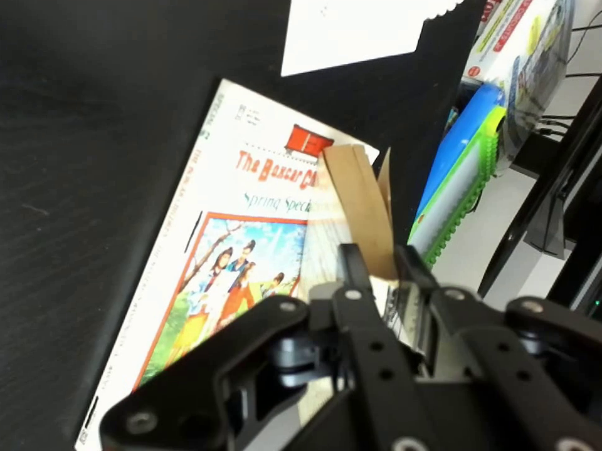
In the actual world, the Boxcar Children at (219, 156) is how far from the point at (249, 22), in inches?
about 2.2 inches
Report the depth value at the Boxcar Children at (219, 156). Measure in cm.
about 19.7 centimeters
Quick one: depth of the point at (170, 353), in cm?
about 23.3 centimeters
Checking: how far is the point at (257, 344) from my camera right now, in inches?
about 4.1 inches
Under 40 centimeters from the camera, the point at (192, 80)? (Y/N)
Y
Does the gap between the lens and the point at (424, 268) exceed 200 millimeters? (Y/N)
N
